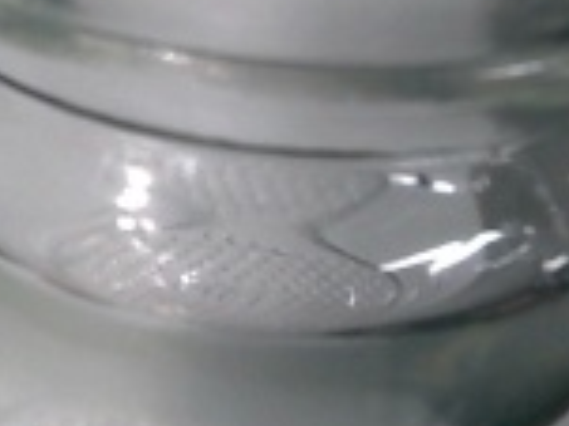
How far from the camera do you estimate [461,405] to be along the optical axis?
7.7 centimetres

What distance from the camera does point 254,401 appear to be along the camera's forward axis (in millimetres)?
72

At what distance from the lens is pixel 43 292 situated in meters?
0.068

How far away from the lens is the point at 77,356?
72mm

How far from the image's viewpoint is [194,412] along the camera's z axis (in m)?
0.074

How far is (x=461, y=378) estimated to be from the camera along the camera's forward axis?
74 mm

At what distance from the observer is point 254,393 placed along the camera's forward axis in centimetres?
7.1
